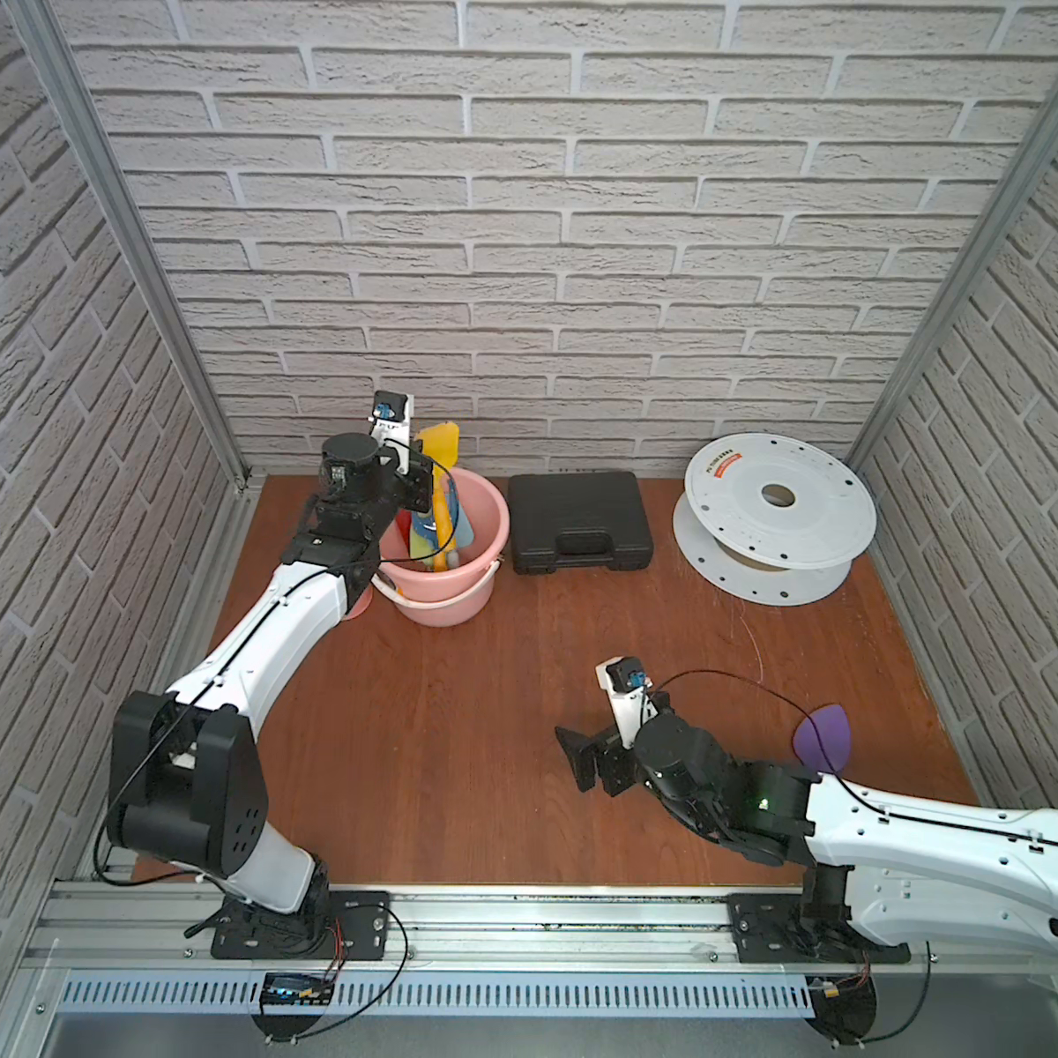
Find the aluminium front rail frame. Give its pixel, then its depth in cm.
(451, 970), 73.0 cm
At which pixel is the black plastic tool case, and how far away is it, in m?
(600, 519), 1.099 m
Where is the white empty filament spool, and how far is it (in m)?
(778, 520), 1.038 m
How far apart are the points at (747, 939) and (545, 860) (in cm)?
24.8
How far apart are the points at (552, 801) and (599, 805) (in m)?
0.063
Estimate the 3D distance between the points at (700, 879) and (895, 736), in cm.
36.3
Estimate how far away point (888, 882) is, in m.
0.619
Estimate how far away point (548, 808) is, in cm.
84.7
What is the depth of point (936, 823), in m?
0.496
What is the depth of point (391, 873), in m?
0.800
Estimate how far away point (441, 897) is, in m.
0.785
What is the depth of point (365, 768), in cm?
88.2
